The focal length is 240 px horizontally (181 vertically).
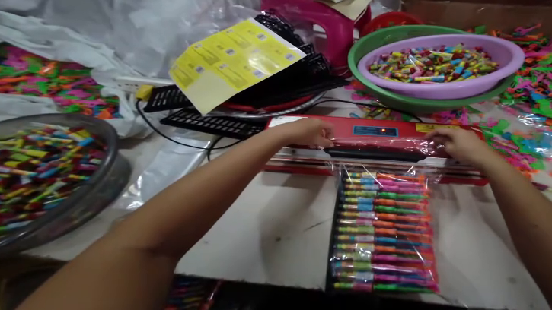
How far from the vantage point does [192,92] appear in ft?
1.759

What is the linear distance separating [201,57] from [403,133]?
46.6cm

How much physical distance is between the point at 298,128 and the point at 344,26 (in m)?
0.418

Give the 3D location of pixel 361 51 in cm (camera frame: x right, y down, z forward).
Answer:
(19.8, -33.2, 51.2)

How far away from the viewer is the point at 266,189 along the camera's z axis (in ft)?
1.676

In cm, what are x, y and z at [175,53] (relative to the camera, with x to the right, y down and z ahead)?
(-22.6, -31.2, 59.7)

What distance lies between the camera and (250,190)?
0.516 metres

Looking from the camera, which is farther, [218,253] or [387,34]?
[387,34]

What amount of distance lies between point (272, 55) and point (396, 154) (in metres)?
0.365

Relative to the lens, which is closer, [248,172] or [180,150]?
[248,172]

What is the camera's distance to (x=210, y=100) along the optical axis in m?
0.505

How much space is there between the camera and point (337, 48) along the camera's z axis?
568 millimetres

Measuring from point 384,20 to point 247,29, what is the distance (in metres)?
0.393

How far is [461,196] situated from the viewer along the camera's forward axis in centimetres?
41.6

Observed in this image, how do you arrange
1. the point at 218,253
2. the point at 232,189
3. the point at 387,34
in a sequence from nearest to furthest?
the point at 232,189
the point at 218,253
the point at 387,34

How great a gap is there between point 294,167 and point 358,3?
0.500 m

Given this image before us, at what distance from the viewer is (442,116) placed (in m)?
0.497

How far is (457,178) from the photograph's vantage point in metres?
0.383

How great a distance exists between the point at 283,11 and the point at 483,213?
28.42 inches

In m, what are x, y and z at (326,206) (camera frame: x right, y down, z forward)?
(0.095, 0.124, 0.465)

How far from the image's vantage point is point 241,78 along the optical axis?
1.615ft

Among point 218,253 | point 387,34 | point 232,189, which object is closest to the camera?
point 232,189
